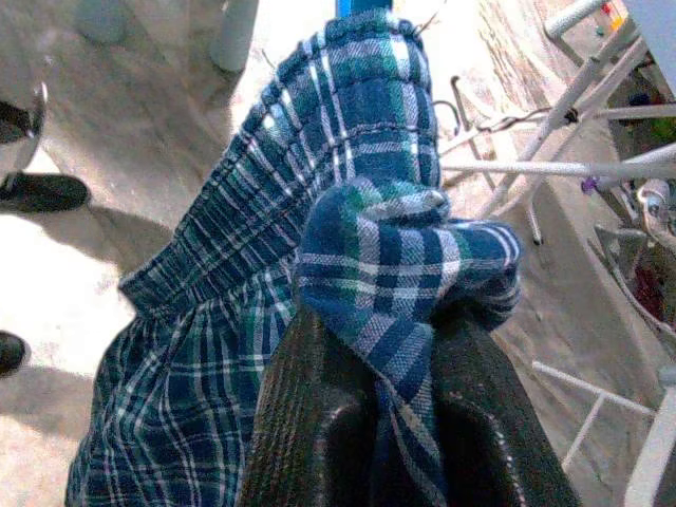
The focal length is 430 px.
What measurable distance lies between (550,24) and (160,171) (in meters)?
1.425

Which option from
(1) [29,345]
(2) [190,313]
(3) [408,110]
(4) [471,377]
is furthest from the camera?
(1) [29,345]

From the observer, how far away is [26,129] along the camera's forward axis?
1.449ft

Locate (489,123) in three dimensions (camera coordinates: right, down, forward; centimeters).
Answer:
(39.3, -32.7, 110.3)

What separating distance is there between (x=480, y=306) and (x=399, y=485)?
3.2 cm

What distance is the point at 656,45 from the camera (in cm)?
44.1

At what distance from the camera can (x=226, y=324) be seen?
0.139 meters

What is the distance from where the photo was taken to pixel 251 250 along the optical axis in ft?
0.435

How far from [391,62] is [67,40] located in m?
0.983

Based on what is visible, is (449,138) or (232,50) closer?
(232,50)

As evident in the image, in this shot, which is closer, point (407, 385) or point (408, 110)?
point (407, 385)

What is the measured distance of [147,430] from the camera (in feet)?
0.450

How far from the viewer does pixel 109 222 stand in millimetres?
788

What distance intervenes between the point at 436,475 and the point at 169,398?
103 mm

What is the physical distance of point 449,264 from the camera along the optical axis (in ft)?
0.216

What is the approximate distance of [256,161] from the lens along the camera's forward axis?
0.122 meters

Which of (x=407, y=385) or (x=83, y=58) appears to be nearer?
(x=407, y=385)

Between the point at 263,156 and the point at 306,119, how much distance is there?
20mm

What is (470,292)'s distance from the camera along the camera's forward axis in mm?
71

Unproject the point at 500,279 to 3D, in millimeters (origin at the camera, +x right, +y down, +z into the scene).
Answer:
(28, 5, 72)

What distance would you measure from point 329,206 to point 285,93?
0.053 m

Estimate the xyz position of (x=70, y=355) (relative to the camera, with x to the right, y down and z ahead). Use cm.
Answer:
(-45.1, 17.9, 71.8)

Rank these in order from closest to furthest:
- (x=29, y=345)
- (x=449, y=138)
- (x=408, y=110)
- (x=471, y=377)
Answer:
(x=471, y=377)
(x=408, y=110)
(x=29, y=345)
(x=449, y=138)
